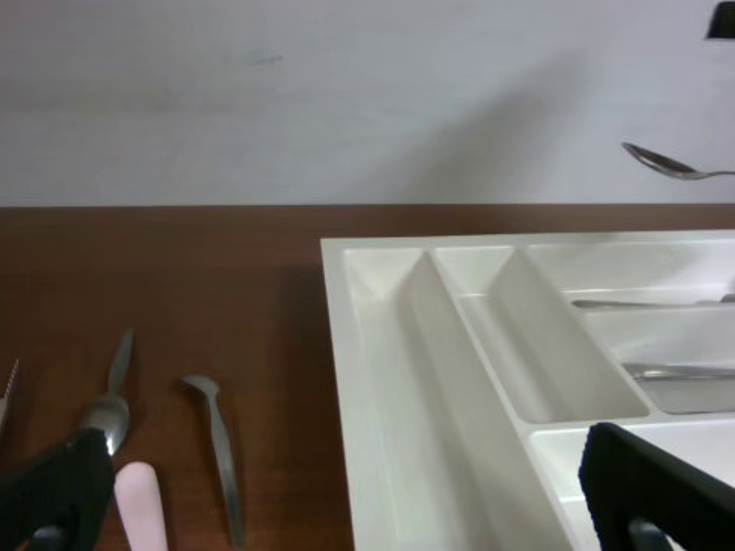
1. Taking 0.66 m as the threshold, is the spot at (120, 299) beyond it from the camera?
no
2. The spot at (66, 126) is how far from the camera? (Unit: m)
0.539
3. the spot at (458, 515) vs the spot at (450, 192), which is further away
spot at (450, 192)
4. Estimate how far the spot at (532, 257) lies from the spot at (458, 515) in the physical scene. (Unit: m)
0.235
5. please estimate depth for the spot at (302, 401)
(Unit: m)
0.336
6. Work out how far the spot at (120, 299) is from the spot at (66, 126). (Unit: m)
0.248
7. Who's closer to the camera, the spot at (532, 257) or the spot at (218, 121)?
spot at (532, 257)
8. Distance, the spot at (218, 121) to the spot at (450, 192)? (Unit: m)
0.292
